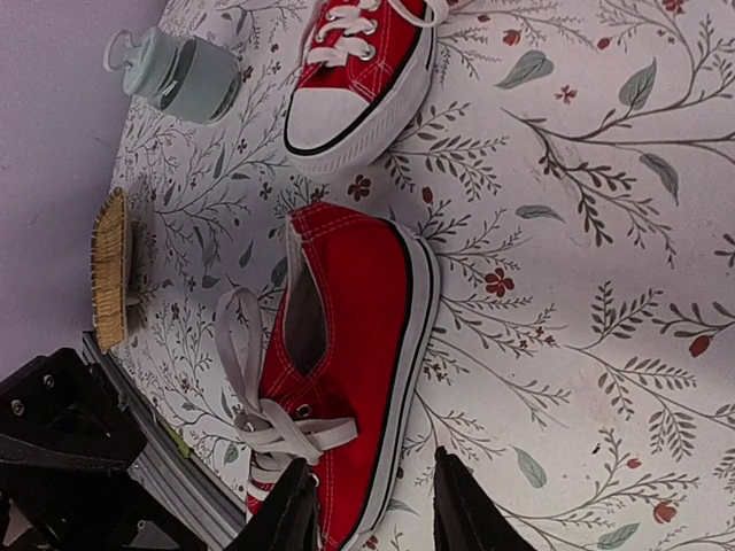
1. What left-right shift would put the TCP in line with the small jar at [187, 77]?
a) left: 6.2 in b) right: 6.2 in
a) left: 6.2 in
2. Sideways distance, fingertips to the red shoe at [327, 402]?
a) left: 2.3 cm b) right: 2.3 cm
a) left: 2.3 cm
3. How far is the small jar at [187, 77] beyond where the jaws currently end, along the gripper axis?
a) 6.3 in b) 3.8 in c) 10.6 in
c) 10.6 in
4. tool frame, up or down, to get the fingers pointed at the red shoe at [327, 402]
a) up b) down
b) down
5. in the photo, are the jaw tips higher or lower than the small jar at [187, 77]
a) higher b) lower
b) lower
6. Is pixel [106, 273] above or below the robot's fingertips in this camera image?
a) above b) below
a) above
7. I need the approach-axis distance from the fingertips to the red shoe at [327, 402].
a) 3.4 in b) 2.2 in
a) 3.4 in
